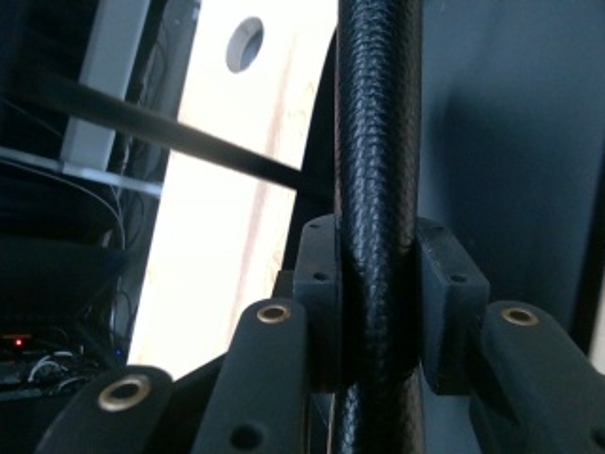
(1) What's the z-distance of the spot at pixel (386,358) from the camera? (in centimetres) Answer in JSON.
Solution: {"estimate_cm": 8.7}
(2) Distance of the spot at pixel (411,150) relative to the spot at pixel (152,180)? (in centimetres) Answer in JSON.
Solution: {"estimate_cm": 159.7}
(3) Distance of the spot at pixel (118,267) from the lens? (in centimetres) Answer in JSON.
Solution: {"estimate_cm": 157.6}
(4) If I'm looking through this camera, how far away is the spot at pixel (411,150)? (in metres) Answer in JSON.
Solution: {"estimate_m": 0.095}
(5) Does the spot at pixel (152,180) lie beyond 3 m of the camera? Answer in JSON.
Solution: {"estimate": false}
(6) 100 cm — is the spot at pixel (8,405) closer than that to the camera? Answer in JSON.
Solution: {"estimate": false}
